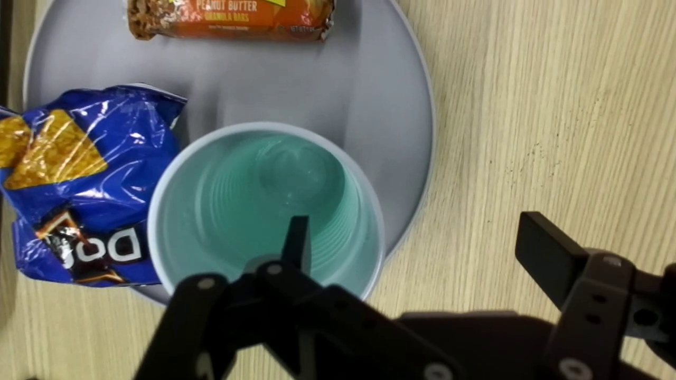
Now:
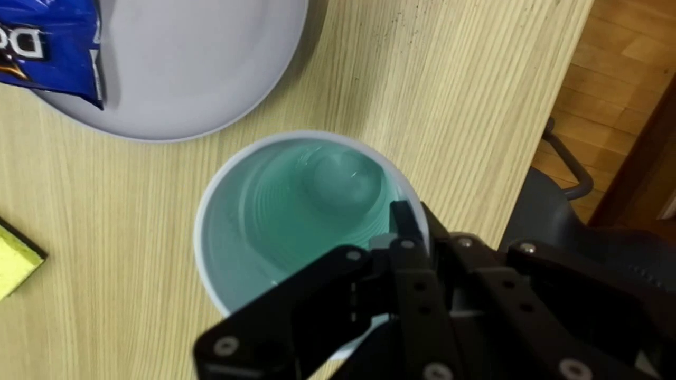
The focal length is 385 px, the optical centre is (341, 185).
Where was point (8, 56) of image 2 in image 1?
[105, 266]
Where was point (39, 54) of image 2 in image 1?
[137, 254]
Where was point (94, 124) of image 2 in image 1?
hidden
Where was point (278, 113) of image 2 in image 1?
[397, 268]
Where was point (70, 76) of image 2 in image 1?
hidden
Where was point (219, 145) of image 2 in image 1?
hidden
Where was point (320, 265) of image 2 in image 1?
on the gripper
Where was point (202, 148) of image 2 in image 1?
hidden
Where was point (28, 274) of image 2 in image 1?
out of view
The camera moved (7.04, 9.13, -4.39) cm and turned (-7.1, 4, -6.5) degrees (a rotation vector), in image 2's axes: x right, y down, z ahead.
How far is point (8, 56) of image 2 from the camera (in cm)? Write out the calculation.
Same point in image 1: (105, 266)
Lens distortion: small
Corrected for the turn = (105, 266) rotated by (7.1, -4, 6.5) degrees = (65, 190)
Parallax in y = 190 − 56 = 134 px
Pixels from centre = 190 − 185 = 5 px
Depth = (focal length × move down − pixels from centre × move ahead) / parallax = (385 × 9.13 − 5 × (-4.39)) / 134 = (3515.05 − (-21.95)) / 134 = 3537 / 134 = 26.4 cm
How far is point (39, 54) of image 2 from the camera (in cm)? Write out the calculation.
Same point in image 1: (137, 254)
Lens distortion: small
Corrected for the turn = (137, 254) rotated by (7.1, -4, 6.5) degrees = (100, 182)
Parallax in y = 182 − 54 = 128 px
Pixels from centre = 182 − 185 = -3 px
Depth = (focal length × move down − pixels from centre × move ahead) / parallax = (385 × 9.13 − (-3) × (-4.39)) / 128 = (3515.05 − 13.17) / 128 = 3501.88 / 128 = 27.4 cm
